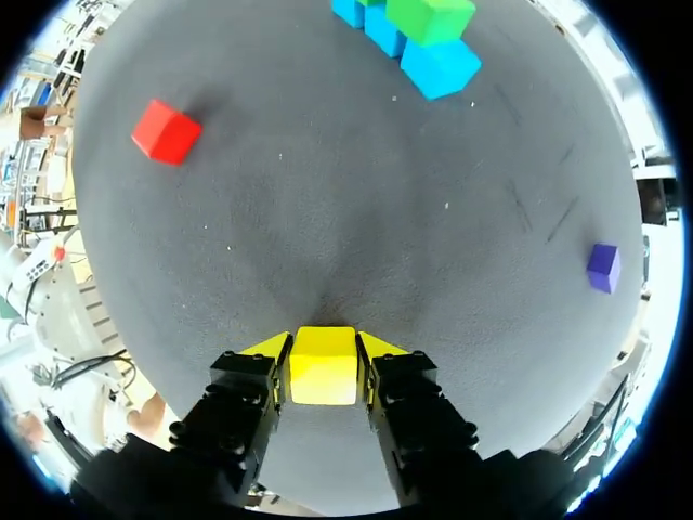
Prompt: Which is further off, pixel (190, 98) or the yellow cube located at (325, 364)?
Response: Pixel (190, 98)

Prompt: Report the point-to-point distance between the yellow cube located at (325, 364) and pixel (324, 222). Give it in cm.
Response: About 6.7 cm

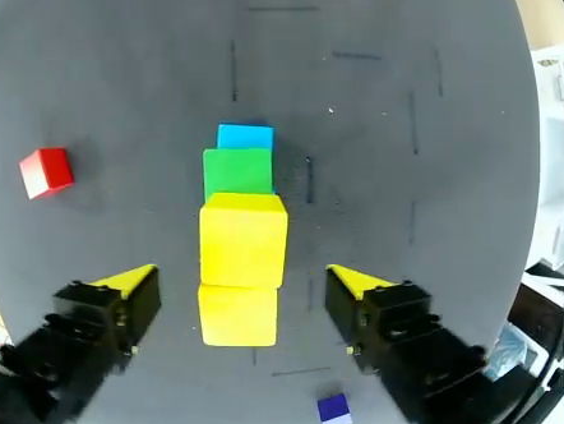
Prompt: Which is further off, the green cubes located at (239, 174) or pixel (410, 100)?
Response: Pixel (410, 100)

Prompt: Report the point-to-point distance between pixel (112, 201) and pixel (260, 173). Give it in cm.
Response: About 12.5 cm

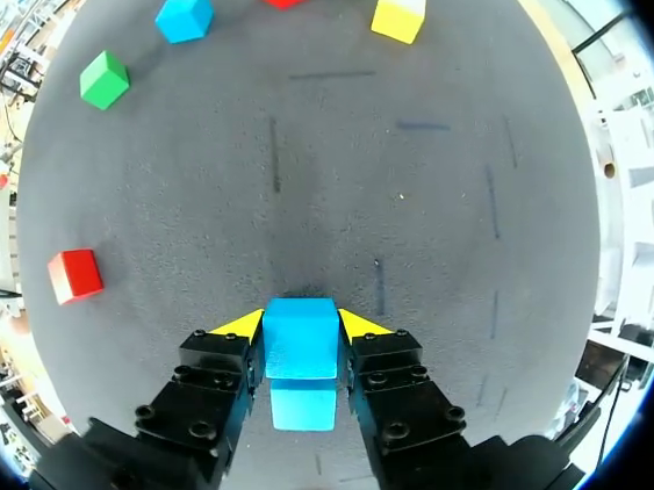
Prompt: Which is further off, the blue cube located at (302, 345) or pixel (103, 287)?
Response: Pixel (103, 287)

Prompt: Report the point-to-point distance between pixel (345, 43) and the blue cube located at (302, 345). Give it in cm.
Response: About 16.6 cm

